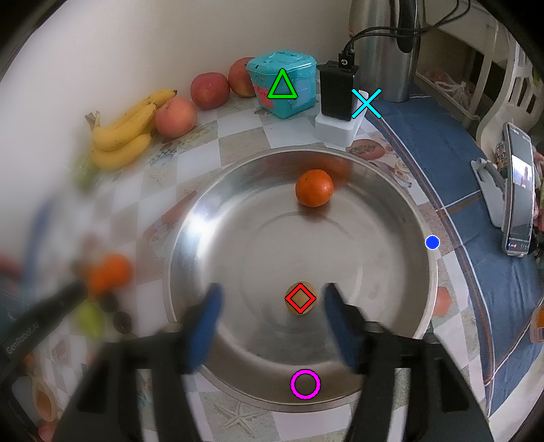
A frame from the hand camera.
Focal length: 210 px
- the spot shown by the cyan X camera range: 24 centimetres
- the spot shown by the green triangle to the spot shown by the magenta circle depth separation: 8 centimetres
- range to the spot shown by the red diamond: 15 centimetres
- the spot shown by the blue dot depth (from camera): 14 centimetres
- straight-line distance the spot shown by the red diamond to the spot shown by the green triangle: 25 centimetres
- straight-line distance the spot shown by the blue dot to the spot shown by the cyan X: 22 centimetres
